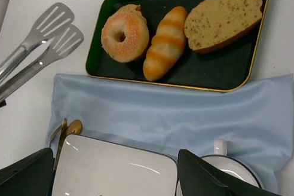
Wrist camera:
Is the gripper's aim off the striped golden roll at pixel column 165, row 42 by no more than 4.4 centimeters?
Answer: no
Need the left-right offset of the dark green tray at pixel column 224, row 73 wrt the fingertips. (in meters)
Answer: Just about 0.159 meters right.
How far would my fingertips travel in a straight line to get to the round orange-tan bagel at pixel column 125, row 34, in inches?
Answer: Around 11.9 inches to the round orange-tan bagel at pixel column 125, row 34.
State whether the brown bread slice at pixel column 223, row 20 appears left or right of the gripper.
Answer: The answer is right.
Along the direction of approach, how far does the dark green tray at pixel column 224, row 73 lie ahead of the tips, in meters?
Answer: Roughly 0.210 meters.
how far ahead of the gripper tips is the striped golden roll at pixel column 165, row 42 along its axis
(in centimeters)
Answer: Roughly 26.4 centimeters ahead of the tips.
